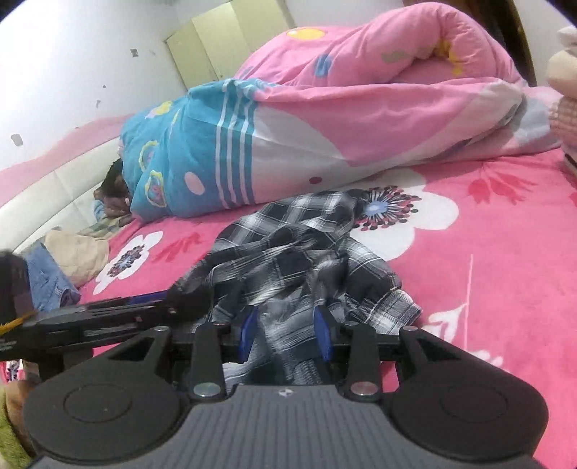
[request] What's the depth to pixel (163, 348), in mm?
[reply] Around 76 millimeters.
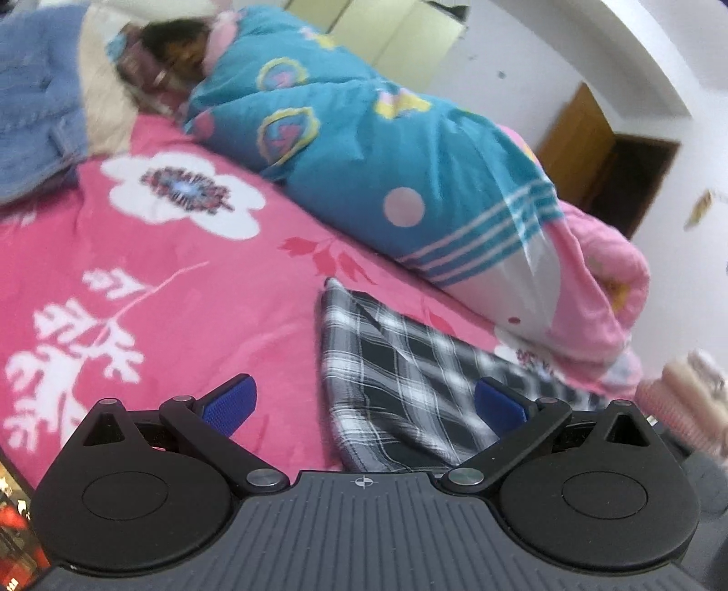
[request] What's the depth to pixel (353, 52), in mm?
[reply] Around 1637 millimeters.
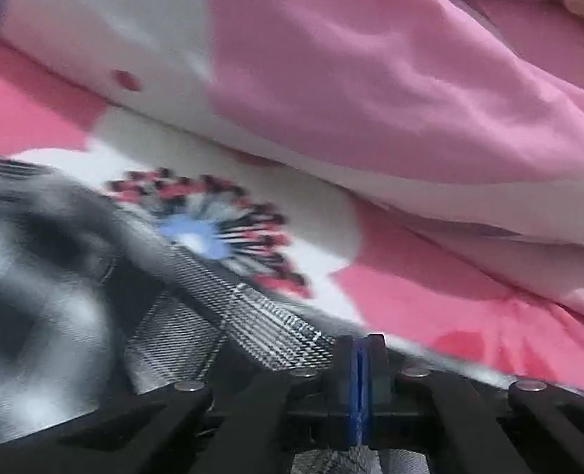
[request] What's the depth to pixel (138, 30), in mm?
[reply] Around 290 millimeters.
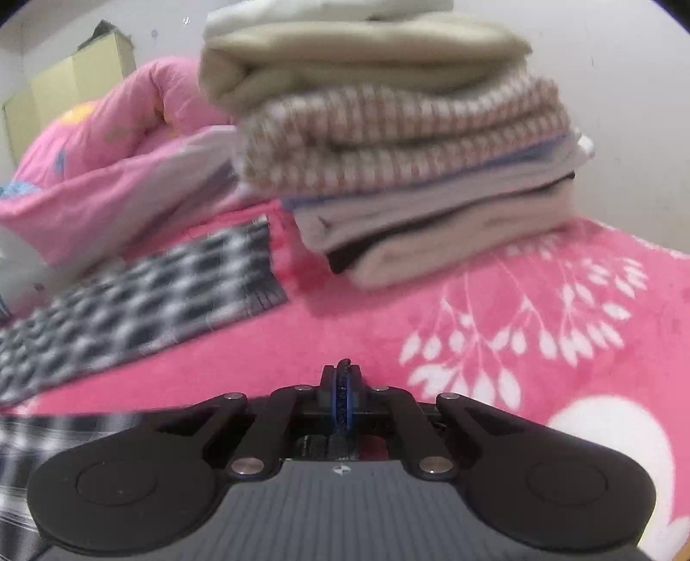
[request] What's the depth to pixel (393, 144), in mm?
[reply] Around 183 millimeters.
